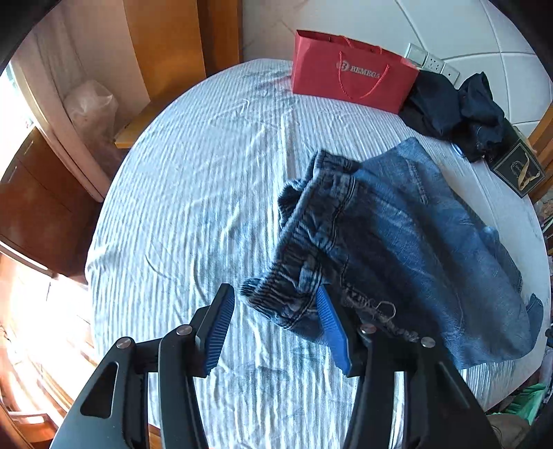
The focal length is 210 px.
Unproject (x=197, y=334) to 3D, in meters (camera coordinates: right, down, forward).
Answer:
(-0.030, 0.038, 0.073)

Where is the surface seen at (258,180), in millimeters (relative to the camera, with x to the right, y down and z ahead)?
(-23, -78, 287)

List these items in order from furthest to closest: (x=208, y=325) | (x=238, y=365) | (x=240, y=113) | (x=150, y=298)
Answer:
(x=240, y=113) > (x=150, y=298) > (x=238, y=365) > (x=208, y=325)

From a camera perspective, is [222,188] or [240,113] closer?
[222,188]

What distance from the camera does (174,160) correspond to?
0.981 ft

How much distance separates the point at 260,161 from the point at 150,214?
0.177 meters

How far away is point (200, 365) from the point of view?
0.063 m

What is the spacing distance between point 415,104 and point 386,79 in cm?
10.0

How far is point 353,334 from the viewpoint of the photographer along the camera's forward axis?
7.4 cm

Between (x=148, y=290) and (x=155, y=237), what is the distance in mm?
71

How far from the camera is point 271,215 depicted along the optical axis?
0.869ft

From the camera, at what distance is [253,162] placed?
0.983ft

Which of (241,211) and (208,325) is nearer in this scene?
(208,325)

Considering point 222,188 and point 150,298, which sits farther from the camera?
point 222,188

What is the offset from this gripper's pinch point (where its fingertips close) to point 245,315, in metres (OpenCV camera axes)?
(-0.031, 0.049, 0.086)

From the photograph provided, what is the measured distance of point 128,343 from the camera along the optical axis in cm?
6.2

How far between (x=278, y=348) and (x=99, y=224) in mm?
314

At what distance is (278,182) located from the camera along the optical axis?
0.286 metres

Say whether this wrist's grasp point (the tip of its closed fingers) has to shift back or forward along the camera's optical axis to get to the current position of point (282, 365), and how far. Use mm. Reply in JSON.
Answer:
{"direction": "forward", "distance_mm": 65}

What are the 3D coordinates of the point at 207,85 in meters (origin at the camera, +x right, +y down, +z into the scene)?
(-0.162, -0.364, 0.401)

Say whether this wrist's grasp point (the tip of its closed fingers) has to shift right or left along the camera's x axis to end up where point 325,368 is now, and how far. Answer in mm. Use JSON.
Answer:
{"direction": "right", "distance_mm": 55}

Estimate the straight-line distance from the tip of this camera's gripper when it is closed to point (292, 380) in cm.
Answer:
13.2

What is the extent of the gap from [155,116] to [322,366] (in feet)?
2.964

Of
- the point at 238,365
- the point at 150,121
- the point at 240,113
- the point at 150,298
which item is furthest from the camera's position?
the point at 150,121

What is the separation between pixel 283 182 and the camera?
0.285 m

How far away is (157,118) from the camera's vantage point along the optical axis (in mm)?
348

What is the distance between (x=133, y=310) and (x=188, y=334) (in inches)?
7.90
